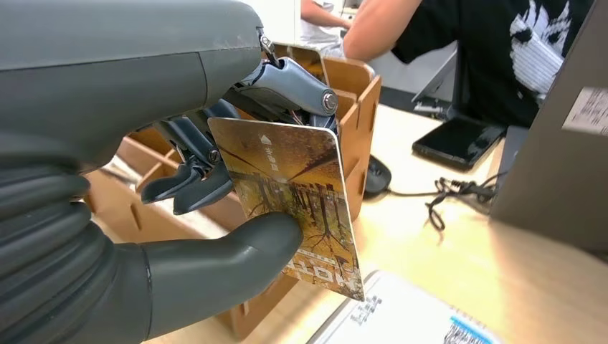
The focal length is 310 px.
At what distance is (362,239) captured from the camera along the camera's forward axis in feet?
0.93
